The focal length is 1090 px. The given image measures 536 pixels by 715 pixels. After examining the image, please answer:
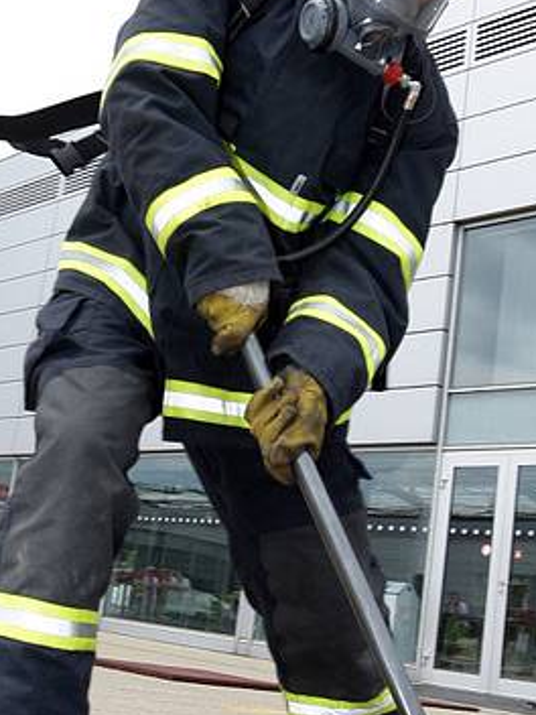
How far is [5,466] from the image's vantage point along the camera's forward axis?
57.8 feet

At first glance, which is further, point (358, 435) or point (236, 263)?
point (358, 435)

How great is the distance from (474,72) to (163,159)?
36.9ft

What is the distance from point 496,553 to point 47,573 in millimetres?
8888

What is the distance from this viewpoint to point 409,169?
2.33 m

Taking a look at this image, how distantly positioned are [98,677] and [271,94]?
15.0ft

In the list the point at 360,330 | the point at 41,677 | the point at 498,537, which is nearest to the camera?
the point at 41,677

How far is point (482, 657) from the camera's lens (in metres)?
9.93

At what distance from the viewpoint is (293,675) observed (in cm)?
196

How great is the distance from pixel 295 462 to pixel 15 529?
48 centimetres

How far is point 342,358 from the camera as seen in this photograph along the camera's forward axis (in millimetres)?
1900

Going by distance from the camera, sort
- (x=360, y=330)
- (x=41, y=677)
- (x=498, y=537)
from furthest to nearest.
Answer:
(x=498, y=537)
(x=360, y=330)
(x=41, y=677)

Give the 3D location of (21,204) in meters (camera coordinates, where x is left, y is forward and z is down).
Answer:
(4.33, 20.12, -2.67)

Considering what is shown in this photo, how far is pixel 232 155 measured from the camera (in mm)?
2175

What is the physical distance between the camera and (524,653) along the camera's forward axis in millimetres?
9640

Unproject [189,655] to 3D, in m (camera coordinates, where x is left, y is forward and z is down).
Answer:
(0.82, 11.27, 3.10)

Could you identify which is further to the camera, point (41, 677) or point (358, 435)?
point (358, 435)

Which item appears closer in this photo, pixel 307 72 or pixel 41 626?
pixel 41 626

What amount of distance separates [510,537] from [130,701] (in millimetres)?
5996

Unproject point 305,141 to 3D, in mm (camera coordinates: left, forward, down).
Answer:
(-75, 2165, -414)

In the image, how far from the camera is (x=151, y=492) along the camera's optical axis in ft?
47.4

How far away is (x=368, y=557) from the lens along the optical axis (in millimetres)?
1967

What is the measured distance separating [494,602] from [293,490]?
27.9 feet
